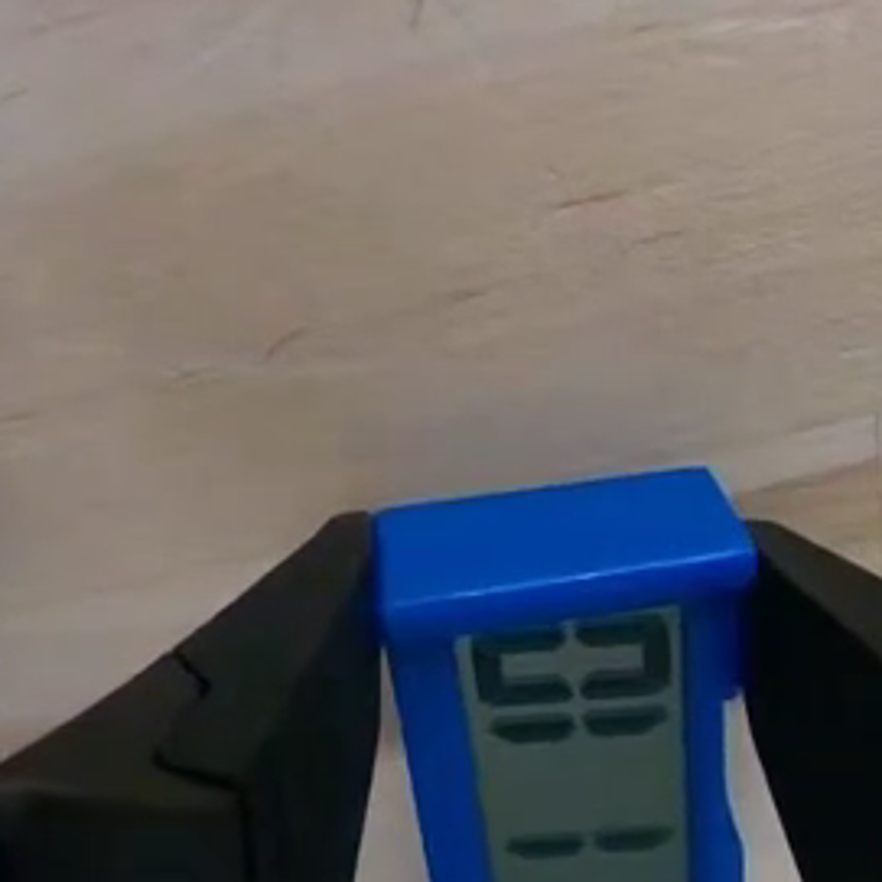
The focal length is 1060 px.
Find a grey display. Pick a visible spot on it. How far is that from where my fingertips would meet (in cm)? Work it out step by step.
Where the fingertips would meet: at (551, 568), depth ≈ 11.0 cm
Grey display: at (571, 685), depth ≈ 9.6 cm
Forward = object depth - fingertip depth = 9.6 - 11.0 = -1.4 cm
Right of the fingertips ≈ 0.1 cm
Down from the fingertips ≈ 0.8 cm
Straight-line distance = sqrt(forward^2 + right^2 + down^2) = sqrt((-1.4)^2 + 0.1^2 + 0.8^2) = 1.6 cm
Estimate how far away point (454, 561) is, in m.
0.093
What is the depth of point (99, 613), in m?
0.113
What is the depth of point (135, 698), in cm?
6.5
